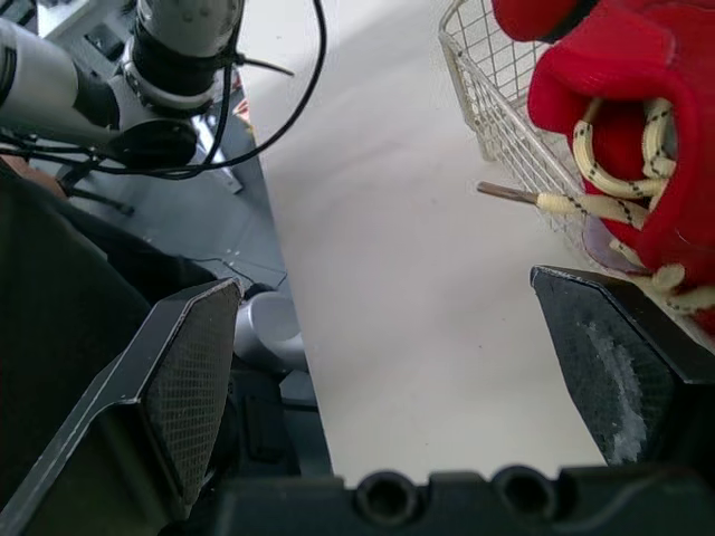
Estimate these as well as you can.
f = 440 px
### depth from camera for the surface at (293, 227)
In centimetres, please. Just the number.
36.1

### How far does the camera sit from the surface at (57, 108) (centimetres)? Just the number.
29.9

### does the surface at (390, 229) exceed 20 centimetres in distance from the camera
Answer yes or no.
yes

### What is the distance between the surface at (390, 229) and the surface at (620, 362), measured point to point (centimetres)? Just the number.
25.3

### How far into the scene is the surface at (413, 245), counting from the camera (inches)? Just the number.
12.0

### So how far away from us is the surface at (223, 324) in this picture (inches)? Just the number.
3.7

